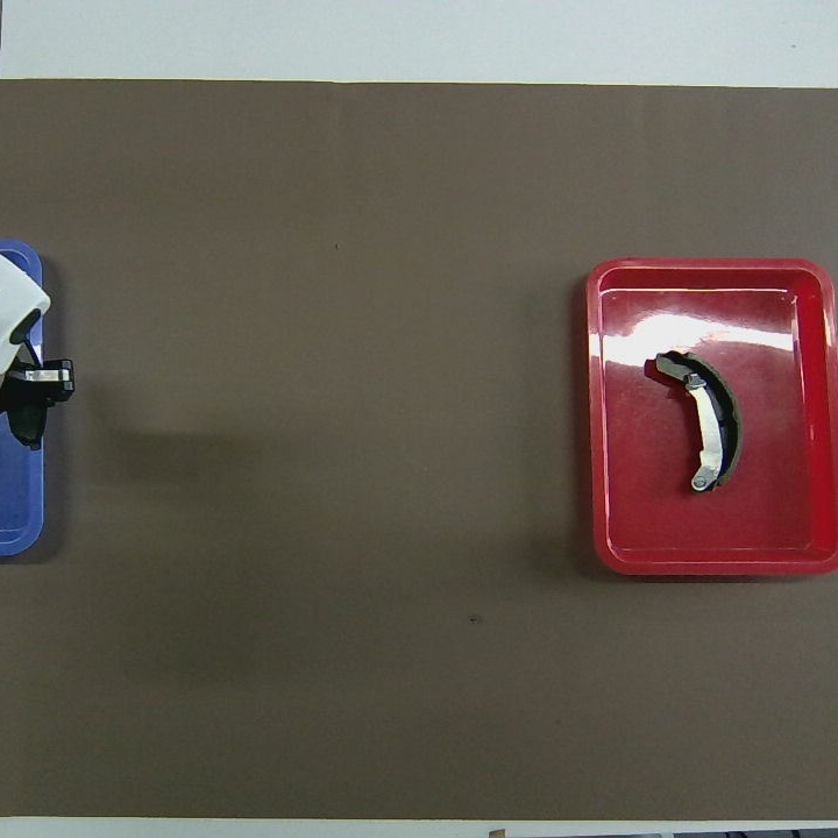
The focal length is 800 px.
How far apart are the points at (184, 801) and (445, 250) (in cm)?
64.2
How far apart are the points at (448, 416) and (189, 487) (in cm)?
28.8
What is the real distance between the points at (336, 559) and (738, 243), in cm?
56.1
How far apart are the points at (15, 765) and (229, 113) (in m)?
0.733
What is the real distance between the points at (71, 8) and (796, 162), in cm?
83.8
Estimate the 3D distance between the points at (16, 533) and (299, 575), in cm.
29.7
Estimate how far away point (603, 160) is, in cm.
89.1
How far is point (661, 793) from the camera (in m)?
0.813
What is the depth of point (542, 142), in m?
0.893
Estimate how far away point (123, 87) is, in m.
0.895
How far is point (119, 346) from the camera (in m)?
0.873
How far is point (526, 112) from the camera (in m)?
0.894
